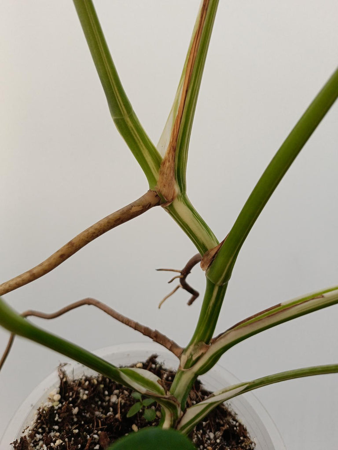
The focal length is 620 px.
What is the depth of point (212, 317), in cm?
22.8
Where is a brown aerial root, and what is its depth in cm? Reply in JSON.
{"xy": [183, 279], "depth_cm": 26.8}
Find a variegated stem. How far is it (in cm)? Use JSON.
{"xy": [198, 341], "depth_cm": 23.3}
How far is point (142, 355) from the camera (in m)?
0.318
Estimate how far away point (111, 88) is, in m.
0.199
